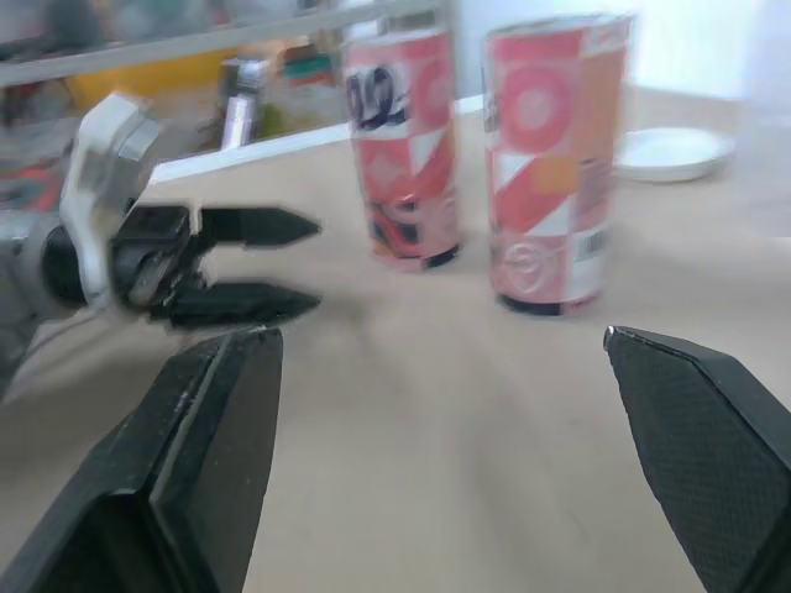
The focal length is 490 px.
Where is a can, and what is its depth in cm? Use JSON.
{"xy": [553, 71], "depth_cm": 20.5}
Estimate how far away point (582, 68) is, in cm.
20.4
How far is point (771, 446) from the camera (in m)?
0.06
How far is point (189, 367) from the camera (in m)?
0.07
